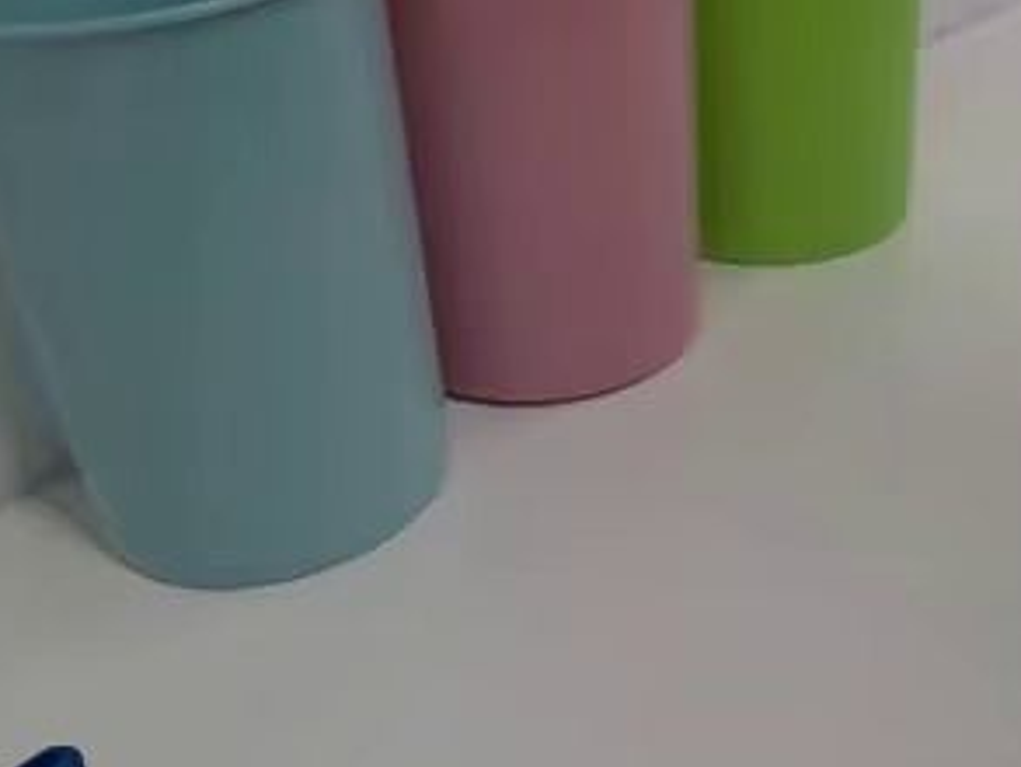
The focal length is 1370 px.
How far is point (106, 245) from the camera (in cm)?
45.2
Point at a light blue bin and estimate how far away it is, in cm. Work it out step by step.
Pixel: (193, 186)
Edges: (3, 272), (411, 218)
Apparent size = √((411 − 3)² + (272 − 218)²) = 412 px
Physical size ≈ 14.4 cm
Depth = focal length × physical size / apparent size = 1370 × 14.4 / 412 = 47.9 cm
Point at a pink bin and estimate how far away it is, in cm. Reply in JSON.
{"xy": [538, 15], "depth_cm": 52.6}
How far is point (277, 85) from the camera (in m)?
0.441
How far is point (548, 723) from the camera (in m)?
0.453
